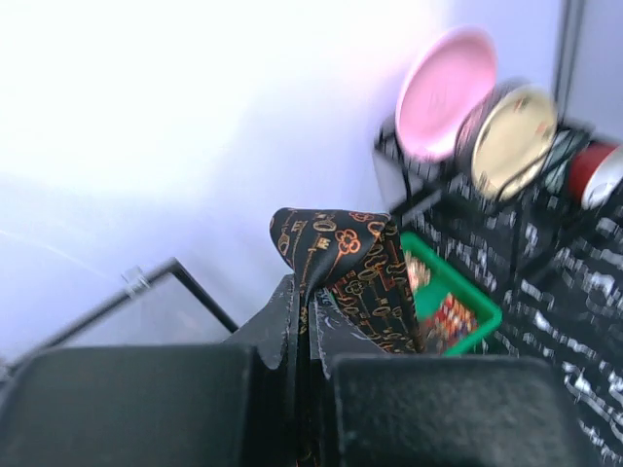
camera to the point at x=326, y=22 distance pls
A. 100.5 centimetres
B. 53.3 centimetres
B
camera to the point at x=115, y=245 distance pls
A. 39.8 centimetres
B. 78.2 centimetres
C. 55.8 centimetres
C
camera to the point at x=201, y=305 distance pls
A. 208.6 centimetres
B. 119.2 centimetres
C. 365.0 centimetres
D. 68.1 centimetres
D
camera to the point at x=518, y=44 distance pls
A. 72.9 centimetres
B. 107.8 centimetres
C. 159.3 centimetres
A
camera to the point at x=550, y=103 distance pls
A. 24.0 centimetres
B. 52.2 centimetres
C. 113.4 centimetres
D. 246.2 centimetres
B
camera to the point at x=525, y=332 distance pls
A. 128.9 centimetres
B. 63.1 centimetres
B
